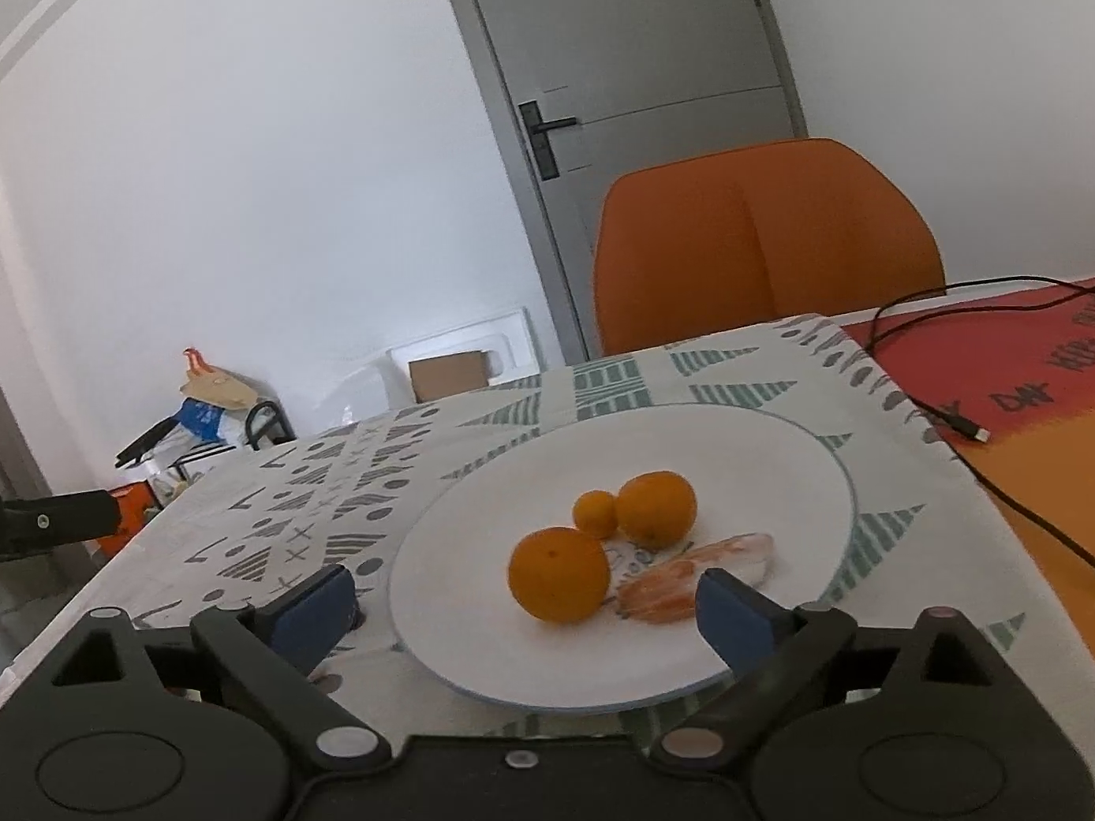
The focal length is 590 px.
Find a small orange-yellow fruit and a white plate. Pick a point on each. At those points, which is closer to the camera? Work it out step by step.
Small orange-yellow fruit: at (559, 571), depth: about 23.5 cm
White plate: at (756, 471), depth: about 27.1 cm
Comparison: 23.5 < 27.1
Closer to the camera: small orange-yellow fruit
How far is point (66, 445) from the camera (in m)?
2.174
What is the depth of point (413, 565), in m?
0.270
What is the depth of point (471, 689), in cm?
18.5
